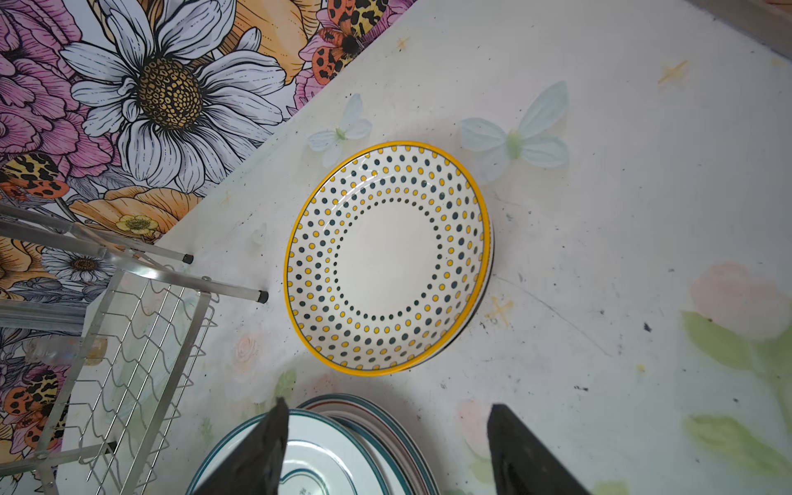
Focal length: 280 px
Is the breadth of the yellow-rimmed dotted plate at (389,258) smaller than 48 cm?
yep

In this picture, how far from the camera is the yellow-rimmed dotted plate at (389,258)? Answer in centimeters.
28.8

